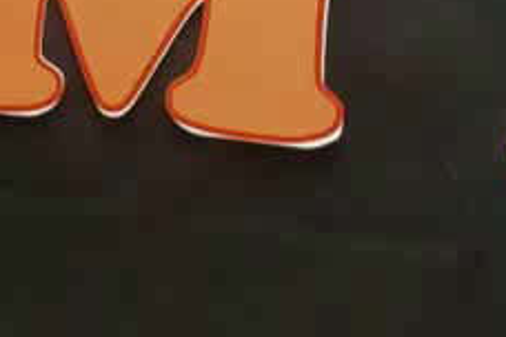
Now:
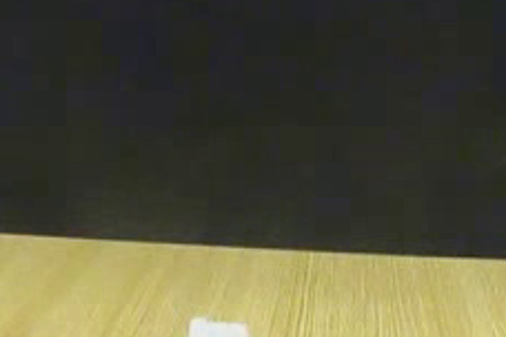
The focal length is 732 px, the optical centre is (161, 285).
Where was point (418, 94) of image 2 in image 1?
out of view
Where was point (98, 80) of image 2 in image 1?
out of view
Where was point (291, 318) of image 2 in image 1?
out of view
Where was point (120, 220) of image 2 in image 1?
out of view
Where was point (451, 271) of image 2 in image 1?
out of view
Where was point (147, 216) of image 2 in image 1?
out of view
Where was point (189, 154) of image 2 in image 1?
out of view
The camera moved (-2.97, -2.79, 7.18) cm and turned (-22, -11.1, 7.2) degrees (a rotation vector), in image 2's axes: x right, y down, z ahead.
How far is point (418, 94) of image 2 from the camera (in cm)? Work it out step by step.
Same point in image 1: out of view, so can't triangulate
Depth by eye ≈ 50.6 cm
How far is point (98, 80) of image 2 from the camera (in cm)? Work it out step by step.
Same point in image 1: out of view, so can't triangulate
Depth by eye ≈ 57.0 cm
